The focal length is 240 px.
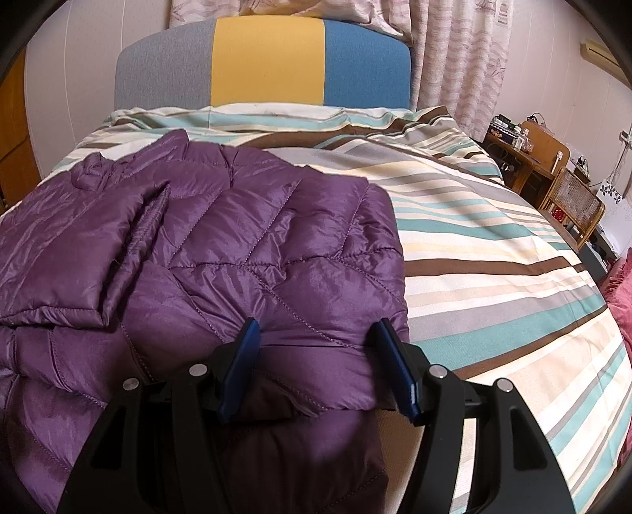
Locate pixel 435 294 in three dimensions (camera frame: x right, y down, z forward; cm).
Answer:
(8.3, 2.2, 15.5)

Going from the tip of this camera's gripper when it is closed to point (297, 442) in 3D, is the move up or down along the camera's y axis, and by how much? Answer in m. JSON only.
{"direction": "down", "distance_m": 0.035}

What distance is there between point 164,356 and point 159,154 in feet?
0.737

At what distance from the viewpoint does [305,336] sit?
0.107m

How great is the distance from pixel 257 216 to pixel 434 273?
13.4cm

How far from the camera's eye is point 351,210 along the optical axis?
0.509ft

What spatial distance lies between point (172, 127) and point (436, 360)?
77.2 cm

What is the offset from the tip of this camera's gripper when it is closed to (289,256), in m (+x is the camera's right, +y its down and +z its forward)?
(-0.016, -0.040, 0.003)

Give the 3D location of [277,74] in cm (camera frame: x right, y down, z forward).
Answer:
(-13.1, -62.5, 61.5)

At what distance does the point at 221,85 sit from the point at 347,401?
867mm

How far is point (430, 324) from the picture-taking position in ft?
0.454

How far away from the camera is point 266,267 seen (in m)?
0.128

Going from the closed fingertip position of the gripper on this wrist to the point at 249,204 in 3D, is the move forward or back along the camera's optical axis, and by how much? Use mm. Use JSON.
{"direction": "forward", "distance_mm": 28}

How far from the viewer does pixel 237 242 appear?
0.452ft

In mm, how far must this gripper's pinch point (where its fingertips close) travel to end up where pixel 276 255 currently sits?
47

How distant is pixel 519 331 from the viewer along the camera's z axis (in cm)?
13.5

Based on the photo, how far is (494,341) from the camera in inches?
5.04

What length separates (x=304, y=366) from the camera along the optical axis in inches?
3.81

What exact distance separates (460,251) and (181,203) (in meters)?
0.238

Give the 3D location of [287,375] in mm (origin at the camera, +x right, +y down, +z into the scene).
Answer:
(-12, 46, 93)

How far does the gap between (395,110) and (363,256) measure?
0.908 m

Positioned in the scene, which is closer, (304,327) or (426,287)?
(304,327)

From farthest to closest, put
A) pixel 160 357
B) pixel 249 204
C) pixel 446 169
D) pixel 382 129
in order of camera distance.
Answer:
pixel 382 129
pixel 446 169
pixel 249 204
pixel 160 357

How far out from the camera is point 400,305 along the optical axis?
116mm

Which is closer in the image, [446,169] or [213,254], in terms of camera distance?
[213,254]

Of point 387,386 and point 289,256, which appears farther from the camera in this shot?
point 289,256

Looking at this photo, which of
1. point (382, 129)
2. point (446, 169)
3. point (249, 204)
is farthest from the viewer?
point (382, 129)
